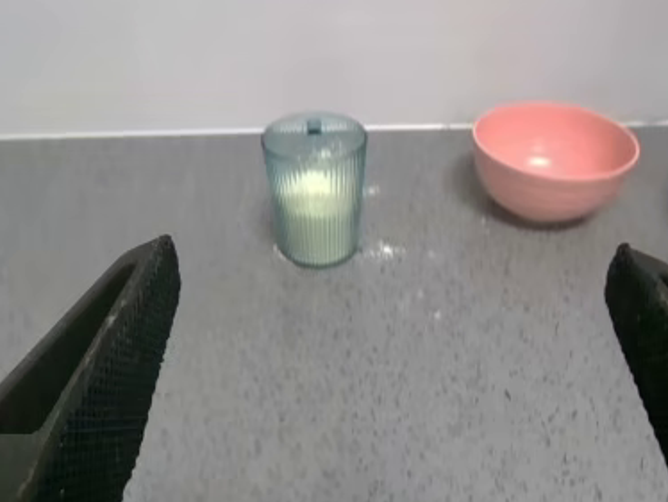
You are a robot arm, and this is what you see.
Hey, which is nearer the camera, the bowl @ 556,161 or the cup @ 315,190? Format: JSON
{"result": "cup"}
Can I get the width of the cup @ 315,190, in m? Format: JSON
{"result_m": 0.075}
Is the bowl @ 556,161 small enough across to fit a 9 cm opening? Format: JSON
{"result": false}
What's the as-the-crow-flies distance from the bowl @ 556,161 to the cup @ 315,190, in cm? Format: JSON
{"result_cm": 27.0}
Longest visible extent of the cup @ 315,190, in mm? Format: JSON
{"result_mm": 133}
